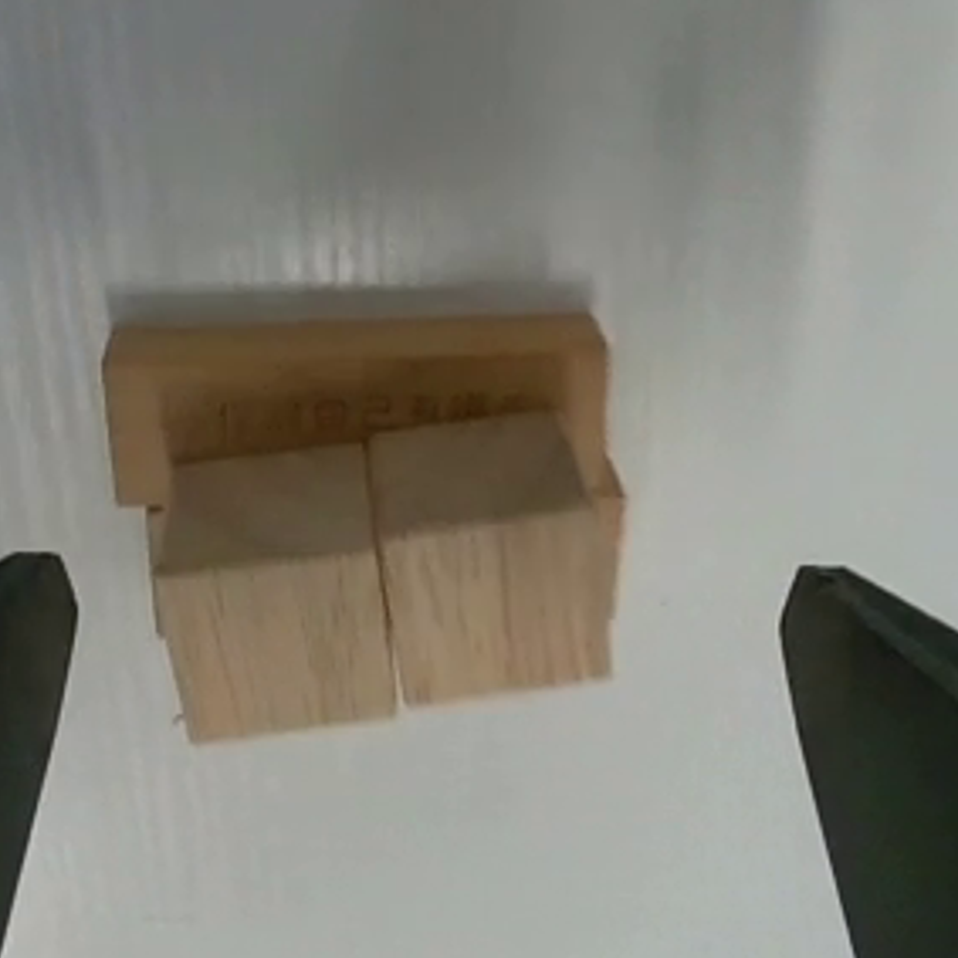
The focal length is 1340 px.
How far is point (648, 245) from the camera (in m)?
0.206
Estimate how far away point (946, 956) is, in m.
0.103
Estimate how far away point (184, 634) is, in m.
0.177
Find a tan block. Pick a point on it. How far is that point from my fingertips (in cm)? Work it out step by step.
Where the fingertips would meet: pixel (416, 599), depth ≈ 14.9 cm
Tan block: pixel (269, 600), depth ≈ 17.7 cm
Ahead = object depth - fingertip depth = 17.7 - 14.9 = 2.8 cm
Right of the fingertips ≈ -2.0 cm
Down from the fingertips ≈ 0.4 cm
Distance = sqrt(ahead^2 + right^2 + down^2) = sqrt(2.8^2 + (-2.0)^2 + 0.4^2) = 3.5 cm
